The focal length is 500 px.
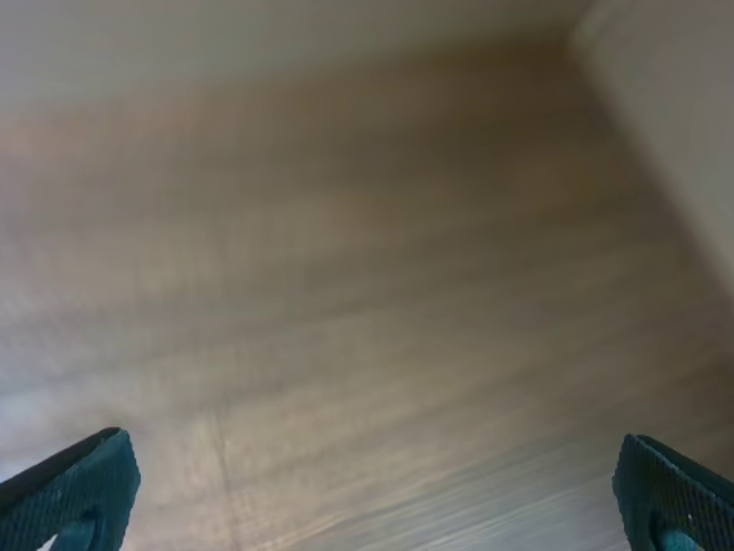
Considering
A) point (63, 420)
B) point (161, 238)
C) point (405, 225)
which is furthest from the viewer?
point (405, 225)

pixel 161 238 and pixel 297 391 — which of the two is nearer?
pixel 297 391

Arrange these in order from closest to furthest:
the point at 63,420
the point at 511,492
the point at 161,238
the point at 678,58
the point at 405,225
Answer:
the point at 63,420
the point at 511,492
the point at 161,238
the point at 405,225
the point at 678,58

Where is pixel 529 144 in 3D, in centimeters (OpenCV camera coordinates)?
(17.1, -13.7, 51.7)

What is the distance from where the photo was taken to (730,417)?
0.425m

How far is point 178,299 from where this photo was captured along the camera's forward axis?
1.273ft

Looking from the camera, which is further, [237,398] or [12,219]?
[12,219]

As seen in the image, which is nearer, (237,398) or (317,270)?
(237,398)

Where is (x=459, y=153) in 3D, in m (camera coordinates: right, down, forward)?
(0.093, -0.122, 0.496)

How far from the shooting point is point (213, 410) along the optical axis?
359mm

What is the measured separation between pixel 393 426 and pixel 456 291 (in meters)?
0.128

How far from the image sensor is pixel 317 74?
1.657ft

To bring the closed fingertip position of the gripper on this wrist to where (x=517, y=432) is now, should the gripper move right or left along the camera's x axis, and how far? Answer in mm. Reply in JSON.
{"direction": "right", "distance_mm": 118}

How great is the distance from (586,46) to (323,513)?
22.20 inches

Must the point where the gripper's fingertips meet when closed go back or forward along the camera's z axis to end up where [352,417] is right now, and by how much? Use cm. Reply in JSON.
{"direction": "forward", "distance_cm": 27.8}

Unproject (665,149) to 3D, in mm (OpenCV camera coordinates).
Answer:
(318, -134, 517)

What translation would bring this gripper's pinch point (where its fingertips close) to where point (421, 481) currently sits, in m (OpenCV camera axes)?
(0.039, 0.116, 0.267)

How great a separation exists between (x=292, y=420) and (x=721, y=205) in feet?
1.506

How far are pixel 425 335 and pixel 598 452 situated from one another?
6.51 inches

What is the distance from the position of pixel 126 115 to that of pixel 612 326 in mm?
478

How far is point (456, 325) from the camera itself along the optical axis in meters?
0.418

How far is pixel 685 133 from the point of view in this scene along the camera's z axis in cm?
49.5

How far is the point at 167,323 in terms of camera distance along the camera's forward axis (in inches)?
14.91

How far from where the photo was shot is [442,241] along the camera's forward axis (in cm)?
45.0

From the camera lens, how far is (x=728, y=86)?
447 mm

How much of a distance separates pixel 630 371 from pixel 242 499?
1.097ft

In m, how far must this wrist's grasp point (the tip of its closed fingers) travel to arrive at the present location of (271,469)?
0.282
